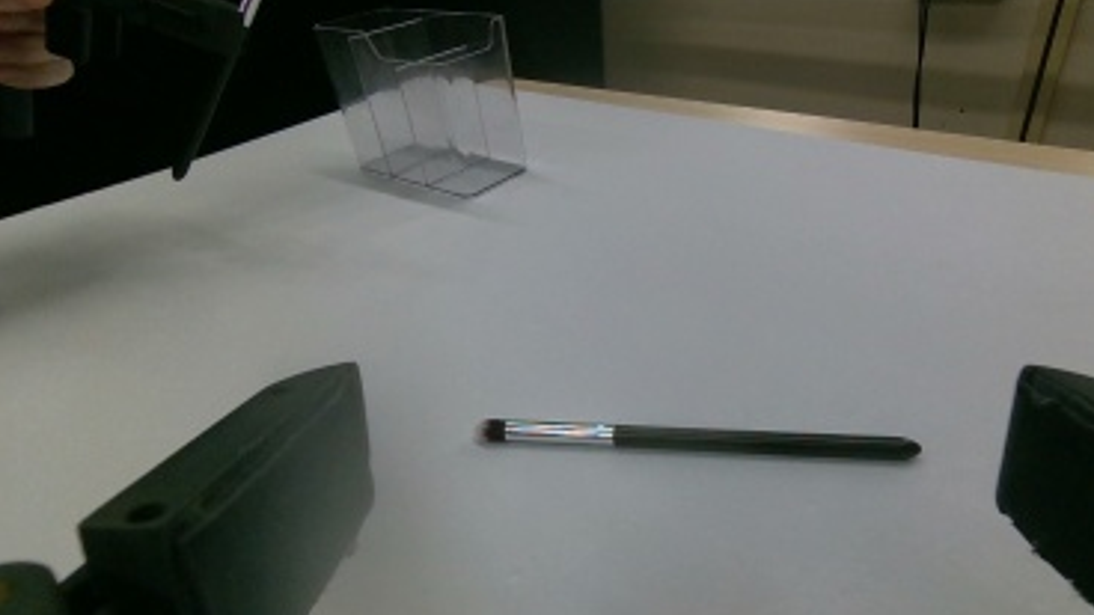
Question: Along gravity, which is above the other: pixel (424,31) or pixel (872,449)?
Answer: pixel (424,31)

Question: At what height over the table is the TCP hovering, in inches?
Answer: 3.8 in

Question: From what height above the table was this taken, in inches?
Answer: 6.6 in

